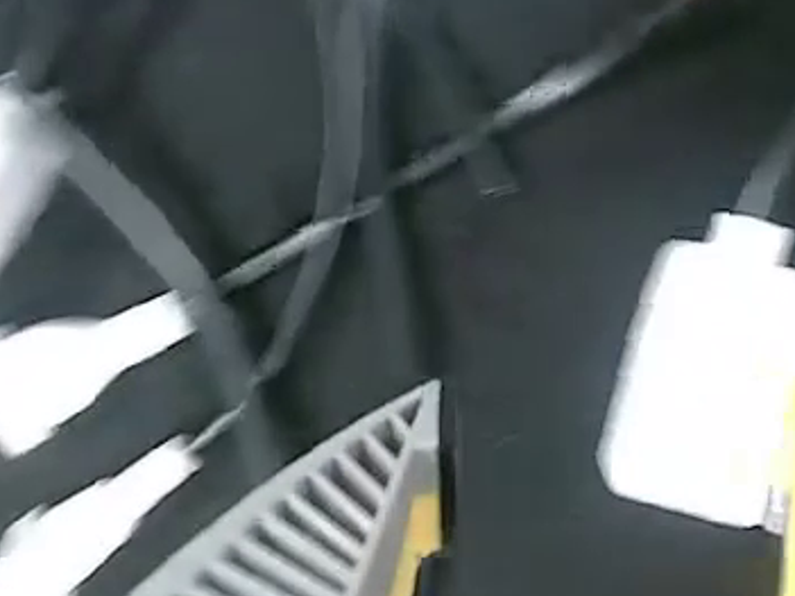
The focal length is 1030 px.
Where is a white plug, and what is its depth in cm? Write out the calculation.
Pixel: (28, 379)
Edges: (20, 332), (74, 413)
Span in pixels = √((74 - 20)² + (413 - 332)²) = 97 px
True span ≈ 1.9 cm
Distance = focal length × true span / span in pixels = 1030 × 1.9 / 97 = 20.2 cm
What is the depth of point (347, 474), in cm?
11.2
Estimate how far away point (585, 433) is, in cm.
21.0
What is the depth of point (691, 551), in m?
0.212
